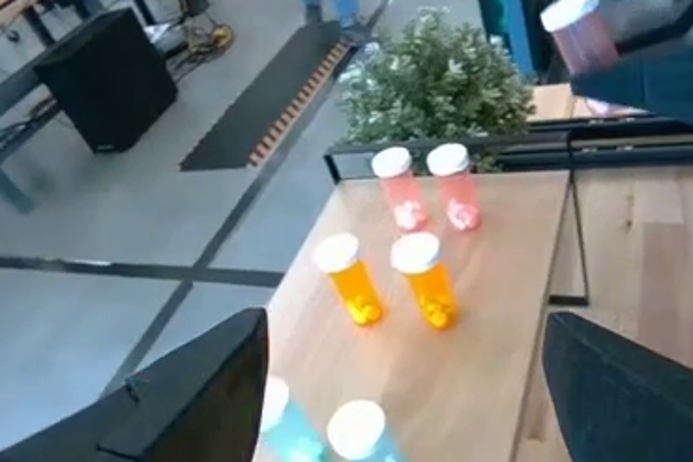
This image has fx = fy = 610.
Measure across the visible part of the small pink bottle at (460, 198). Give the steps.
Actual span ≈ 6.4 cm
Opposite edges: (443, 147), (470, 229)
Apparent span = √((470 - 443)² + (229 - 147)²) = 86 px
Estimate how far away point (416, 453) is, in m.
0.318
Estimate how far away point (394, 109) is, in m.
0.536
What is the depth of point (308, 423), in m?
0.322
